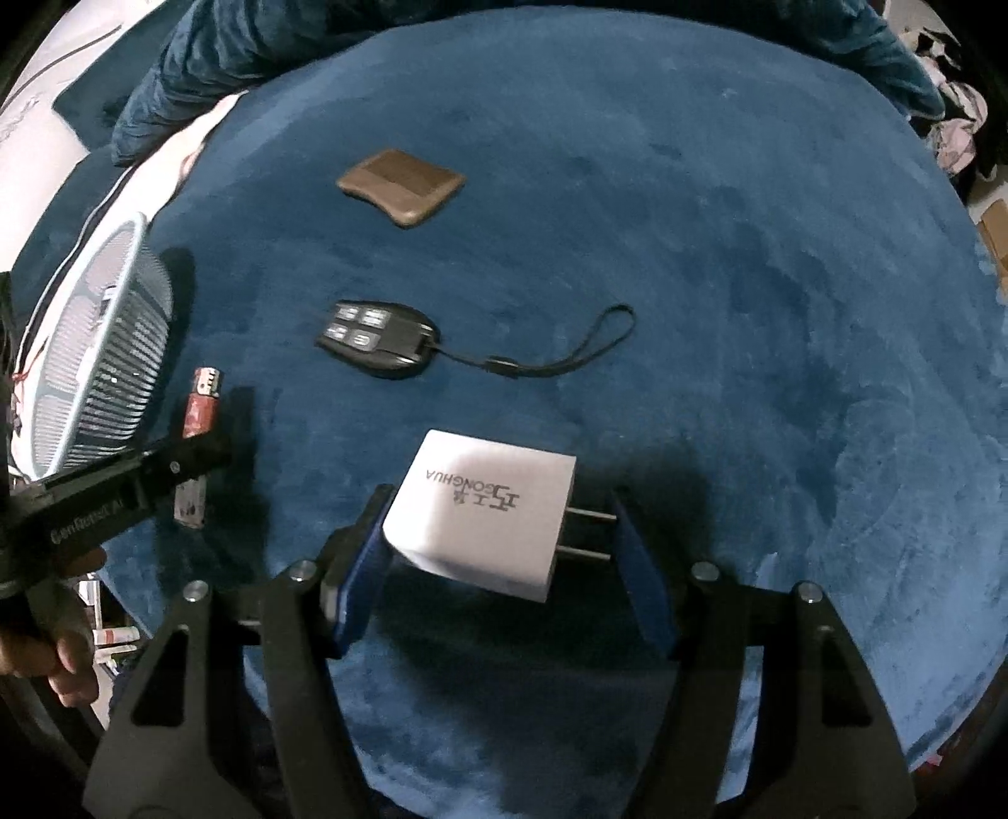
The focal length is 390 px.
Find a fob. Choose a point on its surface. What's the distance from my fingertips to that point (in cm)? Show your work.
Where the fingertips would meet: pixel (501, 510), depth ~ 12.9 cm
Fob: pixel (386, 339), depth ~ 17.0 cm
Forward = object depth - fingertip depth = 17.0 - 12.9 = 4.1 cm
Right of the fingertips ~ -5.2 cm
Down from the fingertips ~ -6.5 cm
Straight-line distance = sqrt(forward**2 + right**2 + down**2) = sqrt(4.1**2 + (-5.2)**2 + (-6.5)**2) = 9.3 cm
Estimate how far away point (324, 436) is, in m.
0.17
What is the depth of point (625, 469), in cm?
14.2
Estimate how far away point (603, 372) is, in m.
0.15
